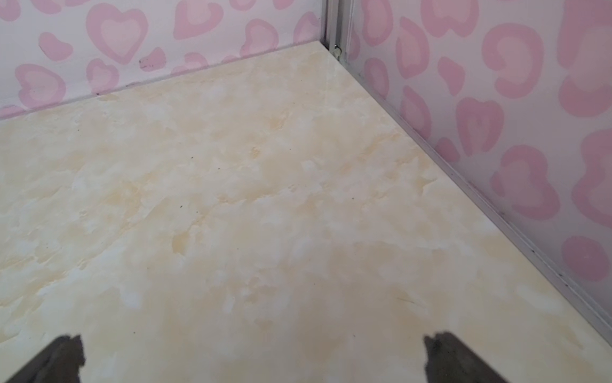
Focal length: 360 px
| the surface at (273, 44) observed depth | 51 cm |
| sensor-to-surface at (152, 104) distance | 40 cm |
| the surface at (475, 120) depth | 38 cm |
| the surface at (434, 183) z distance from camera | 34 cm |
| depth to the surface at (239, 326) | 25 cm |
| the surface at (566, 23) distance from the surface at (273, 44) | 34 cm |
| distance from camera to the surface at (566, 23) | 28 cm |
